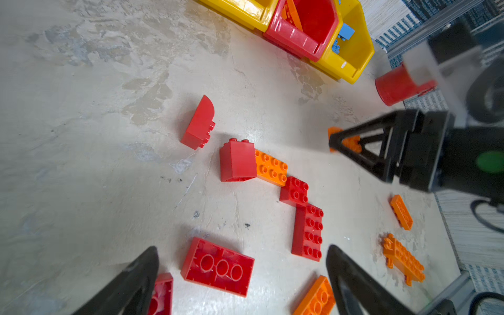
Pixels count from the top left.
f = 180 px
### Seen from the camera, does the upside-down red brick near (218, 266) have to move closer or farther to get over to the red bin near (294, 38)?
Farther

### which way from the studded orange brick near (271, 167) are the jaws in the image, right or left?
Left

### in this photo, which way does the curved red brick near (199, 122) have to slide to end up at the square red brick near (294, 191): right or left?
Right

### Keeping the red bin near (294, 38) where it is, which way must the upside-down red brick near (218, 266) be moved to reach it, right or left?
Right

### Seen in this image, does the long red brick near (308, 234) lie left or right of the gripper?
Right

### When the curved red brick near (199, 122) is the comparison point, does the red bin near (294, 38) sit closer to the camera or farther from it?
Farther

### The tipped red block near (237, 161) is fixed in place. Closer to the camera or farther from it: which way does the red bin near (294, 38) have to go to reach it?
Closer

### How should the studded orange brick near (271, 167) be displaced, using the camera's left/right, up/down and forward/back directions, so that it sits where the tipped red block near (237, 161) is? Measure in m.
Left by 0.045 meters; up by 0.011 meters; back by 0.048 meters

